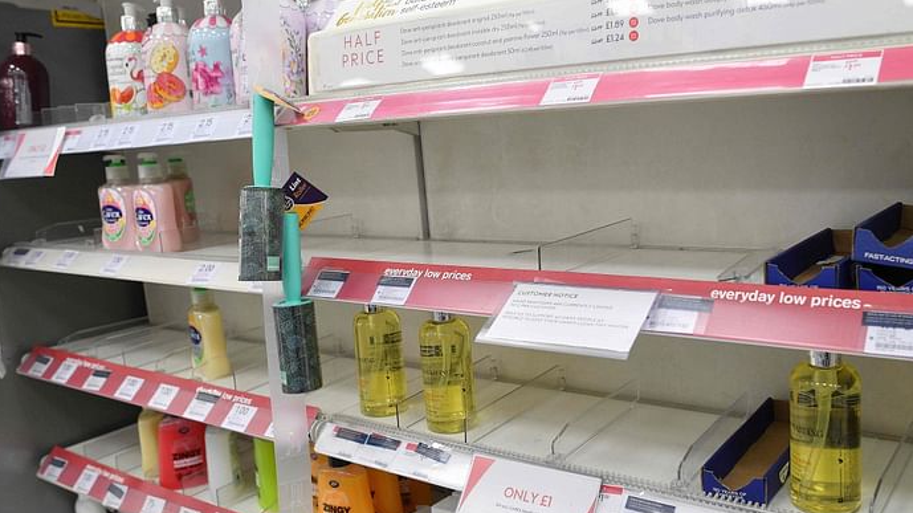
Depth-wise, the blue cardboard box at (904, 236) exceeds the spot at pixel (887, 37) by 0.20m.
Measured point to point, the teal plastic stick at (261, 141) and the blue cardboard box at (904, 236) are 0.79m apart.
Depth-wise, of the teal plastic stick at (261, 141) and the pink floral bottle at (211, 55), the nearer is the teal plastic stick.
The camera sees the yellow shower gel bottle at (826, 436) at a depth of 1.15m.
